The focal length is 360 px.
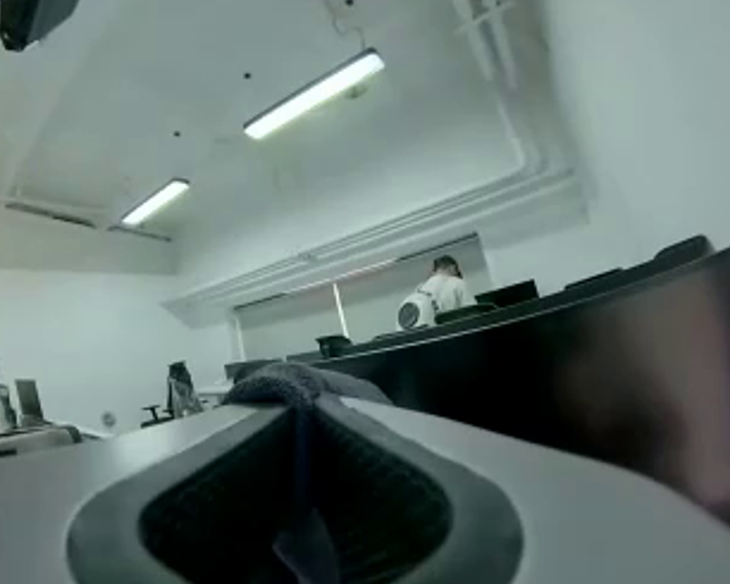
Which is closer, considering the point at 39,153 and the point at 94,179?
the point at 39,153

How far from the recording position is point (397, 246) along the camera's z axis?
3.661 m

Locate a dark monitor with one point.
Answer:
[671,382]

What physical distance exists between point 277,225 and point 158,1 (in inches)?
102.66

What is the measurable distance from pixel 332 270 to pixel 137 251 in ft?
9.841

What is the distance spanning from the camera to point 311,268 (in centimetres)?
396.1

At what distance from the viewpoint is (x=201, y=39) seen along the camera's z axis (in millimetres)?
2022

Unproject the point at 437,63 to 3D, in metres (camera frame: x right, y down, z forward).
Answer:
(0.726, -2.033, 2.849)

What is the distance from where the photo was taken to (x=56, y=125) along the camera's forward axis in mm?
2299

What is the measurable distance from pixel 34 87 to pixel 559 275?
15.483 feet

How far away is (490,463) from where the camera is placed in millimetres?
75

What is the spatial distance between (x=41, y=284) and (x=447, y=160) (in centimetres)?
478.7

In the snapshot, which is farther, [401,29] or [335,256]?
[335,256]

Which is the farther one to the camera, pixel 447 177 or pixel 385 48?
pixel 447 177

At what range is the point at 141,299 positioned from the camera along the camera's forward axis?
175.66 inches

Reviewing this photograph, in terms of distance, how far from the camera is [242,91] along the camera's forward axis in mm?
2694

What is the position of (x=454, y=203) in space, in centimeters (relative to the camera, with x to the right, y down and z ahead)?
(78.9, -74.4, 305.4)

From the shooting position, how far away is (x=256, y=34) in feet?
6.999
